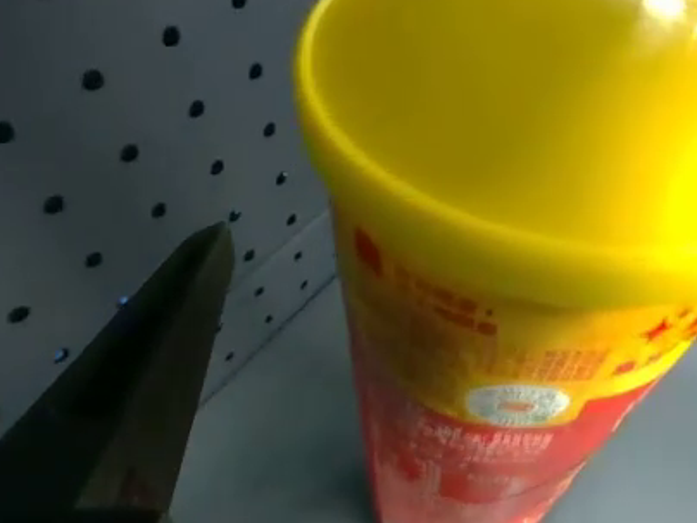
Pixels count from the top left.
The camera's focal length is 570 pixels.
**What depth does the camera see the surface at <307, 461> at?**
About 24.9 cm.

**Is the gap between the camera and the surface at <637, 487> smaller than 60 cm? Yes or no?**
yes

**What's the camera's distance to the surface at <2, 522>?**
It's roughly 6.7 cm from the lens.

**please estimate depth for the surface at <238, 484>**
I'd say 24.7 cm.

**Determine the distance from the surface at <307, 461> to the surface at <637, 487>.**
Around 14.2 cm, point to point.

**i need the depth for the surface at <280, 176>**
Approximately 24.3 cm.

